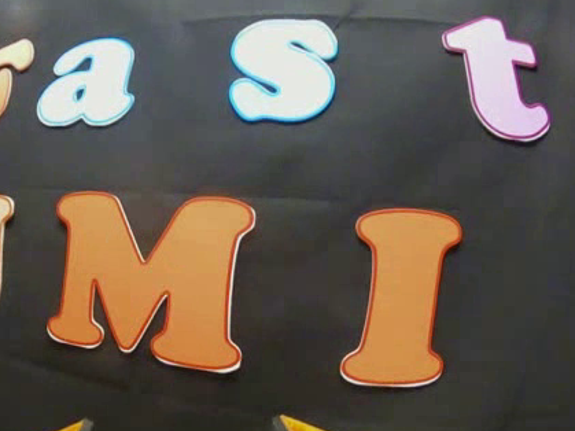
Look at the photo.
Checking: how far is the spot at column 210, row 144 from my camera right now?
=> It's 68.6 centimeters away.
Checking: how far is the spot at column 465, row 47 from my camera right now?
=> It's 70.5 centimeters away.
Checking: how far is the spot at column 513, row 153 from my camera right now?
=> It's 65.1 centimeters away.
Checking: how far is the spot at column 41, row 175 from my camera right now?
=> It's 69.3 centimeters away.
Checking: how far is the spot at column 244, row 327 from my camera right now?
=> It's 61.9 centimeters away.
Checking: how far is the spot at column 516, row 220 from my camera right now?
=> It's 62.4 centimeters away.
